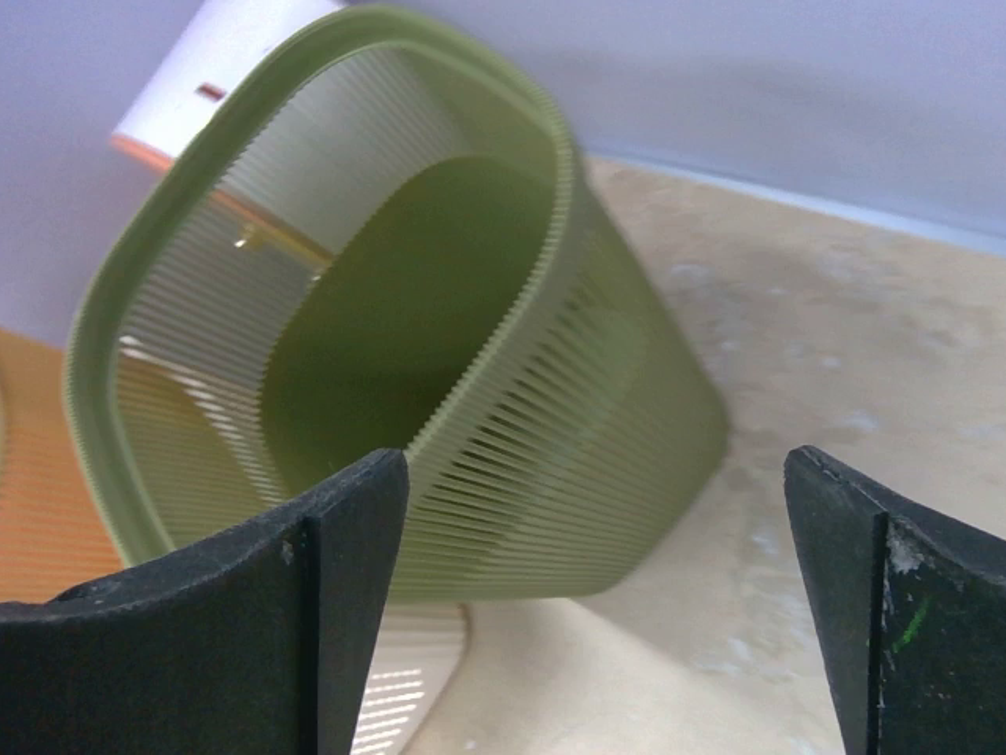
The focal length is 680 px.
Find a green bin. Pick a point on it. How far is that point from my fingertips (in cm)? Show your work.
Where the fingertips would meet: at (595, 459), depth ~ 15.0 cm
Green bin: at (370, 290), depth ~ 45.1 cm
Forward = object depth - fingertip depth = 45.1 - 15.0 = 30.1 cm
Right of the fingertips ~ -15.3 cm
Down from the fingertips ~ -8.0 cm
Straight-line distance = sqrt(forward**2 + right**2 + down**2) = sqrt(30.1**2 + (-15.3)**2 + (-8.0)**2) = 34.7 cm
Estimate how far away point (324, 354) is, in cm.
44.8
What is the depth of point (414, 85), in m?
0.34
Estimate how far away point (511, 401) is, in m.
0.24
